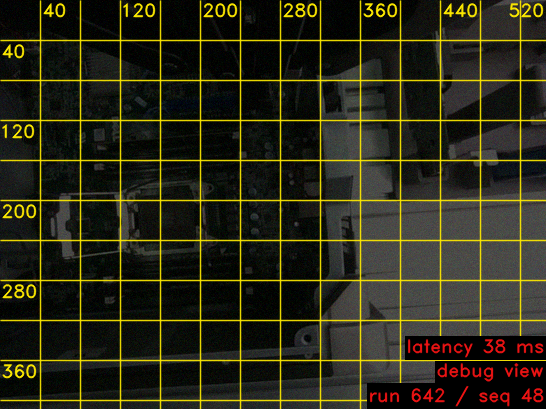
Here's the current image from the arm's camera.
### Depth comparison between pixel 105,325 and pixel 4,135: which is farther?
pixel 4,135

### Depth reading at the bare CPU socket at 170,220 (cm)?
35.2 cm

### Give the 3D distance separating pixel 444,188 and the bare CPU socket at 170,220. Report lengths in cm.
29.7 cm

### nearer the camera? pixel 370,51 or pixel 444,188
pixel 370,51

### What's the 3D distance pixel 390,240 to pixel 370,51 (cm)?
30.7 cm

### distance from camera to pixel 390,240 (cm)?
36.9 cm

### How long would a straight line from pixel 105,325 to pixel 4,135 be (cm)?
24.3 cm

